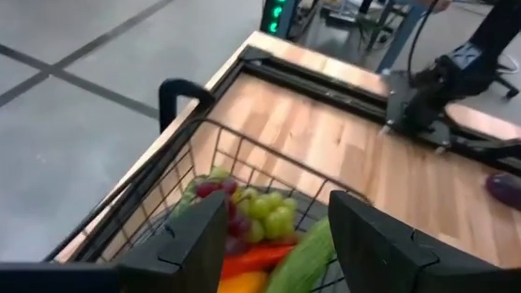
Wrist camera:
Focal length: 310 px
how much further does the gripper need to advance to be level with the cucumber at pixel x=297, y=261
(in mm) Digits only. 135
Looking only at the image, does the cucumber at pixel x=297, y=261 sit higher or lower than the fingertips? Lower
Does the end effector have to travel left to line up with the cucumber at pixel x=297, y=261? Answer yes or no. No
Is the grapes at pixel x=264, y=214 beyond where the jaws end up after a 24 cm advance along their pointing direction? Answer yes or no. No
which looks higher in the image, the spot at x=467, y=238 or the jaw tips The jaw tips
